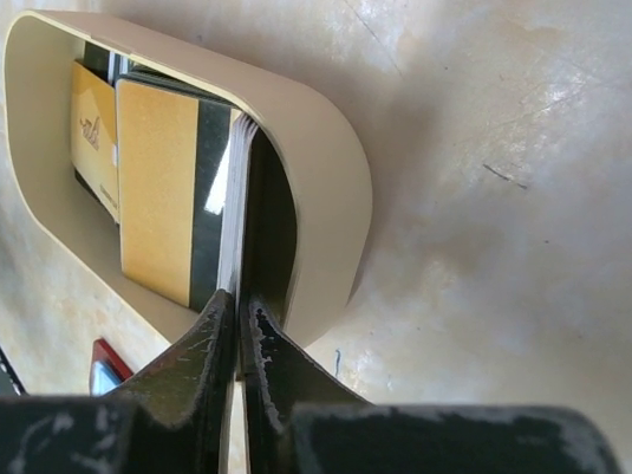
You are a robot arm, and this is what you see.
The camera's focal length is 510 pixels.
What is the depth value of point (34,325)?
Looks like 403 millimeters.
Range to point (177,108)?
Roughly 168 millimeters from the viewpoint.
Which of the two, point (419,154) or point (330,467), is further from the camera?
Farther: point (419,154)
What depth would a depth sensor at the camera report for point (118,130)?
Depth: 182 millimeters.
